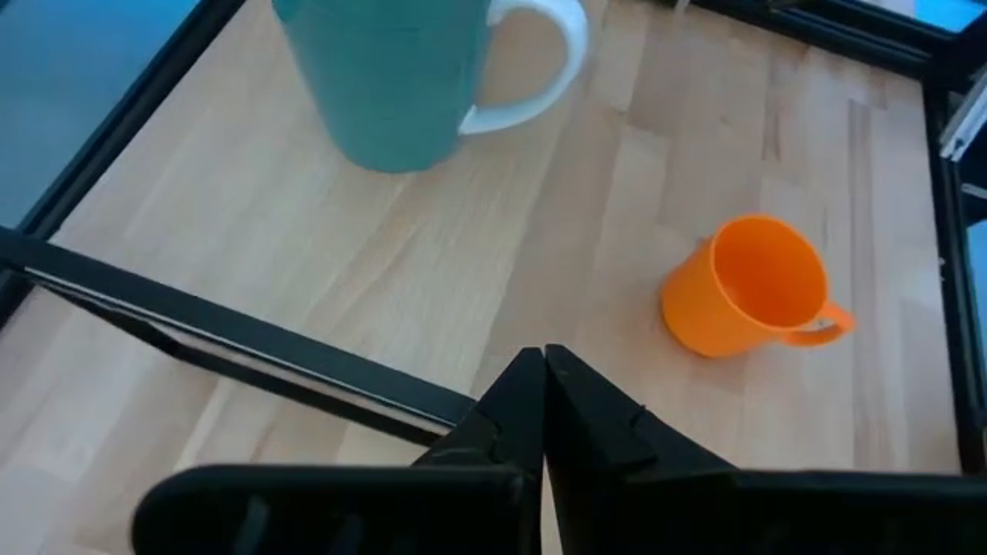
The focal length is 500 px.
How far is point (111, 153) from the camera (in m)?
0.38
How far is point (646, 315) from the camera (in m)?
0.40
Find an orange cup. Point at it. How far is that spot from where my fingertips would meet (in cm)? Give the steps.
Where the fingertips would meet: at (544, 369), depth ≈ 11.0 cm
Orange cup: at (717, 287), depth ≈ 32.0 cm
Ahead = object depth - fingertip depth = 32.0 - 11.0 = 21.0 cm
Right of the fingertips ≈ 13.1 cm
Down from the fingertips ≈ -1.6 cm
Straight-line distance = √(ahead² + right² + down²) = √(21.0² + 13.1² + (-1.6)²) = 24.8 cm
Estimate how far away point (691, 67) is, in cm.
52.0
